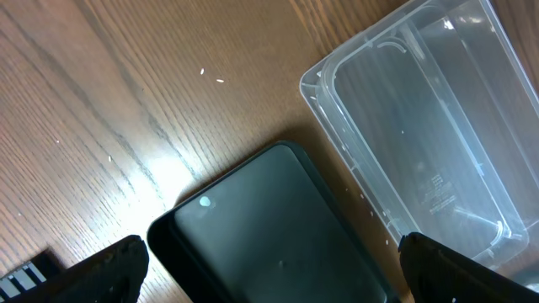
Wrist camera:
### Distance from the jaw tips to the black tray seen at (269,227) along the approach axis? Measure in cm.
18.3

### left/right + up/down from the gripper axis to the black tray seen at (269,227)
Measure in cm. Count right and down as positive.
[-0.2, 15.3]

